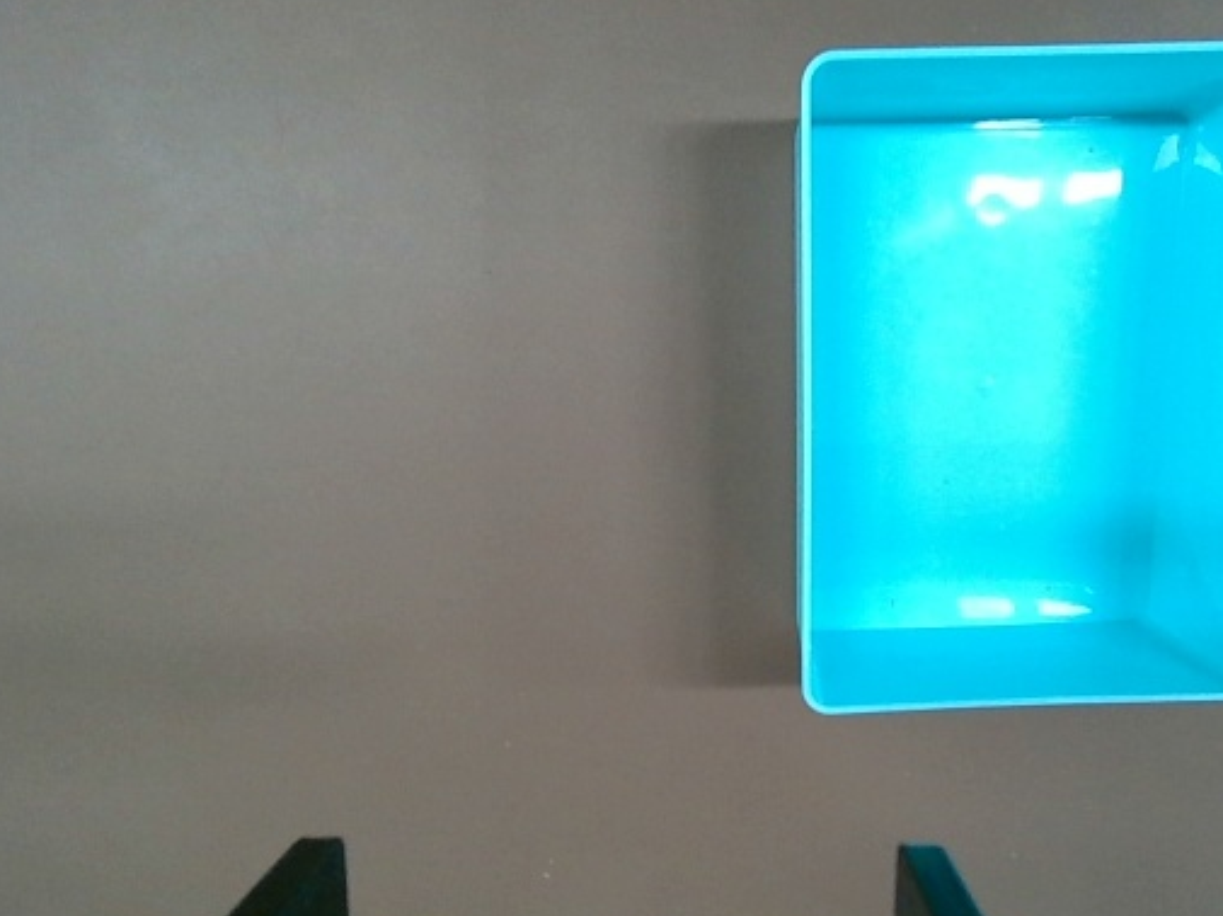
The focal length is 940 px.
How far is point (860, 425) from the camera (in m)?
0.558
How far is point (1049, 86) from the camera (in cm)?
46.7
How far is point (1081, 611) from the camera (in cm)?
58.7
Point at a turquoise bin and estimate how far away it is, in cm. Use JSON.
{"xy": [1054, 241], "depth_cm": 53.7}
